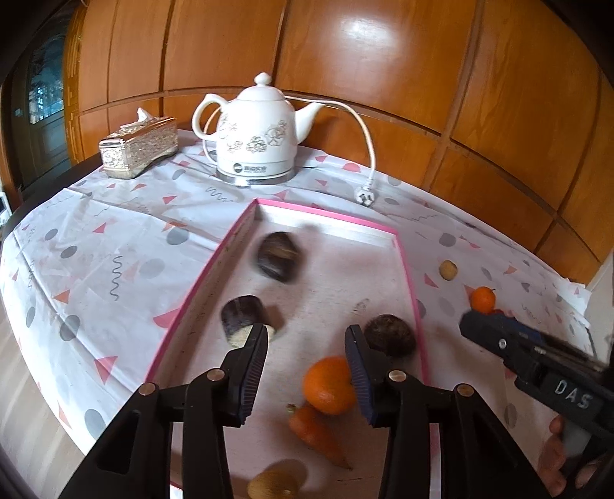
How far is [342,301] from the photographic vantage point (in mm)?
222

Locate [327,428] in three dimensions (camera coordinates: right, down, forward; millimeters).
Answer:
(14, 103, 125)

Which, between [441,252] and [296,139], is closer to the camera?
[441,252]

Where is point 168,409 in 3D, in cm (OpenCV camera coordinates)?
(-4.7, 4.9, 6.1)

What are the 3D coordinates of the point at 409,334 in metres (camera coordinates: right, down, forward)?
(0.086, 0.055, 0.175)

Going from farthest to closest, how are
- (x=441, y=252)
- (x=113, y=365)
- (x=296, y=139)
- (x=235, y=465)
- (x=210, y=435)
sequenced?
(x=296, y=139) > (x=441, y=252) > (x=113, y=365) > (x=235, y=465) > (x=210, y=435)

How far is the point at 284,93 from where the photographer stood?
1.365 feet

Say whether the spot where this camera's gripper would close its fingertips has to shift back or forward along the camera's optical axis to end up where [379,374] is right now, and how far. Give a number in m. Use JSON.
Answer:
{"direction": "back", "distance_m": 0.052}

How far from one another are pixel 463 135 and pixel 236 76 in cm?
52.0

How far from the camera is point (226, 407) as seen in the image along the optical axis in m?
0.065

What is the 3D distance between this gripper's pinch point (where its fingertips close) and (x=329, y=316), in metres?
0.081

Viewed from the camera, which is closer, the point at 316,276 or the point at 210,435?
the point at 210,435

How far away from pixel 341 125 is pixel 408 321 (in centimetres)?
41.4

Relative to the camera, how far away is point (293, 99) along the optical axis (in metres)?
0.416

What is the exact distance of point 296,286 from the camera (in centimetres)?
22.6

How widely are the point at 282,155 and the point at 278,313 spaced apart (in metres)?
0.279

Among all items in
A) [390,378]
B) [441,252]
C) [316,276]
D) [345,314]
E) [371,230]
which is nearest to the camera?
[390,378]

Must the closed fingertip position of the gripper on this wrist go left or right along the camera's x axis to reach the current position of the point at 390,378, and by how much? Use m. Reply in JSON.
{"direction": "right", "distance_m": 0.030}

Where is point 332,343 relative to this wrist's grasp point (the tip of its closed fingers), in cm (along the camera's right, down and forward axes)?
(2.3, 2.8, 5.7)

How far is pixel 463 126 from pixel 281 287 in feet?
1.549

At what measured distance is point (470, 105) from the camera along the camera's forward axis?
29.7cm

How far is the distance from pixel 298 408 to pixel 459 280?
0.944ft

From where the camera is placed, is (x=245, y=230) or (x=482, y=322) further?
(x=245, y=230)

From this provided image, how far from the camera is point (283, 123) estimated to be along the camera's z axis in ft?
1.069

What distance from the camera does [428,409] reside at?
6.2 cm

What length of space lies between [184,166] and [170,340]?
41.1 cm

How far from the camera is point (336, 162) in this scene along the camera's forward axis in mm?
442
